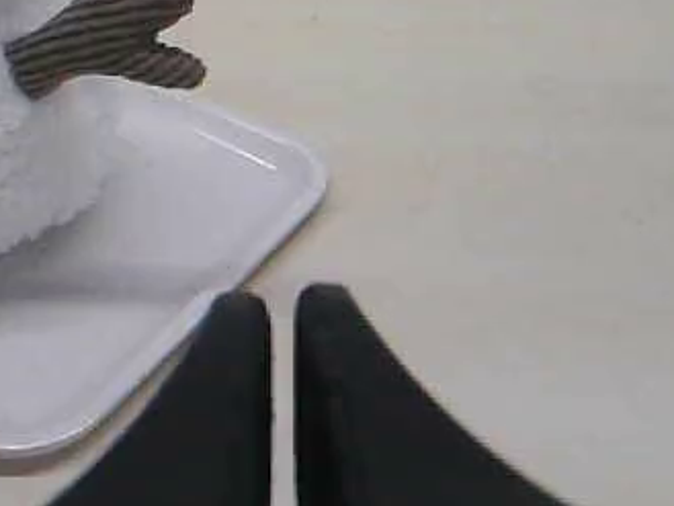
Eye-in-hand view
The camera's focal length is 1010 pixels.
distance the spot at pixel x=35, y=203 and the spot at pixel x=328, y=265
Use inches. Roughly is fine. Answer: 5 inches
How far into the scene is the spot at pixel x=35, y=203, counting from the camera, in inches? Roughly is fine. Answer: 14 inches
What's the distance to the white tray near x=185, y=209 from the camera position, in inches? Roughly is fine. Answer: 16 inches
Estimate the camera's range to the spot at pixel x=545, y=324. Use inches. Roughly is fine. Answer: 15 inches
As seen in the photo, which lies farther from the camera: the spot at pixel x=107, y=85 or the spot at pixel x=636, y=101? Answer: the spot at pixel x=636, y=101
